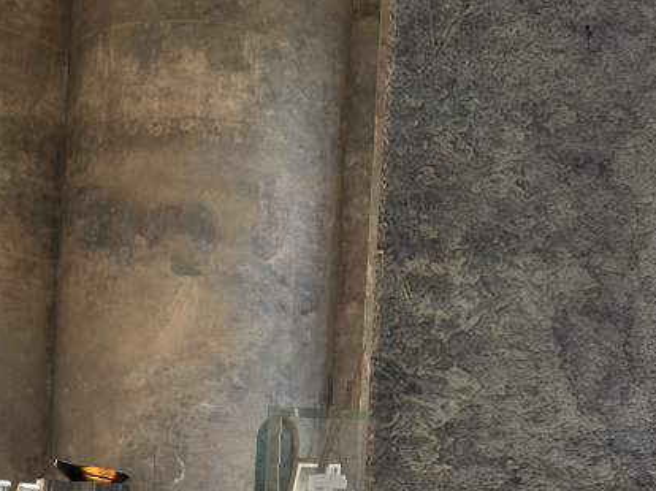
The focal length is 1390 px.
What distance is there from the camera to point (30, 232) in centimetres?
2497

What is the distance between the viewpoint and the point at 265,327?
23610mm

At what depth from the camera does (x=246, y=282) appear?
23578 millimetres

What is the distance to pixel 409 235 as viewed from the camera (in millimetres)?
1762

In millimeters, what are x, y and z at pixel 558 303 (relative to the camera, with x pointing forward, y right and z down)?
(1733, 284, 71)

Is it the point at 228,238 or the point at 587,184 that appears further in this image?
the point at 228,238

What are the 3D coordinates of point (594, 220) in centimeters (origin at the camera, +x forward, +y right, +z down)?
(175, 33, -3)

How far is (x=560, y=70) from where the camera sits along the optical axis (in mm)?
1788

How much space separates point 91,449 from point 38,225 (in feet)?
13.9

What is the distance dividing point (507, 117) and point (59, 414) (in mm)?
23222

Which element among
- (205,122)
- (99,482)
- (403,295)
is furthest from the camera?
(205,122)

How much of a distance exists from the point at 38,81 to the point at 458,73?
24387 millimetres

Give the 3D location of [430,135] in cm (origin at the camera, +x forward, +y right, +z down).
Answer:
(178, 13, -13)

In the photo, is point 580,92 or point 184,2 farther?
point 184,2

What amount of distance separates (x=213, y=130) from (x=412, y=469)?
22387 mm

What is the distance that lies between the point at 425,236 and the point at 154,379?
21.7 meters

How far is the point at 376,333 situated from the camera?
68.7 inches

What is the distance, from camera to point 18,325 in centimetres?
2452

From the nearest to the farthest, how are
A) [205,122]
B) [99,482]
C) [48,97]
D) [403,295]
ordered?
1. [403,295]
2. [99,482]
3. [205,122]
4. [48,97]

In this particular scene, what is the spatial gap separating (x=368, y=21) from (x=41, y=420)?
916 cm

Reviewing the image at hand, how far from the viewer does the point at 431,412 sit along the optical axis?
1716 millimetres

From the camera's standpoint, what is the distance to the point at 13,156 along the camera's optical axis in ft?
81.7

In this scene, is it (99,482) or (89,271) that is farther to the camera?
(89,271)
